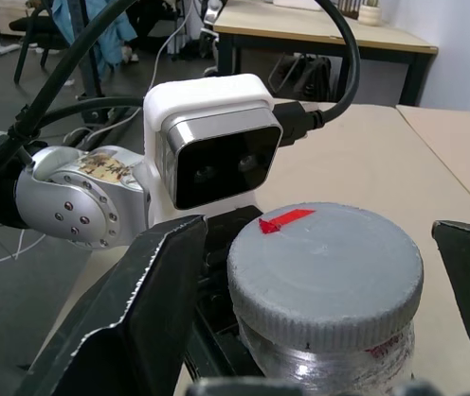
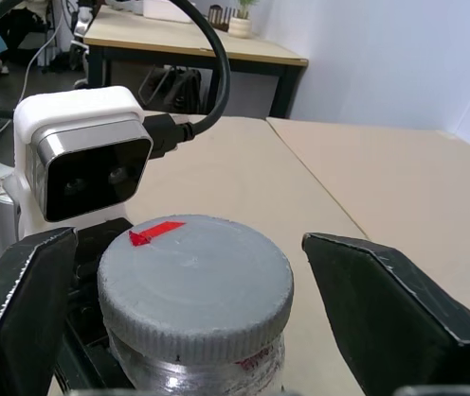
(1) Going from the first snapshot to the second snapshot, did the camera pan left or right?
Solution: right
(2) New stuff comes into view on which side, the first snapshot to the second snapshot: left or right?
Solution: right
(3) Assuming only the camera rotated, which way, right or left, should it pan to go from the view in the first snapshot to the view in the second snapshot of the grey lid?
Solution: right
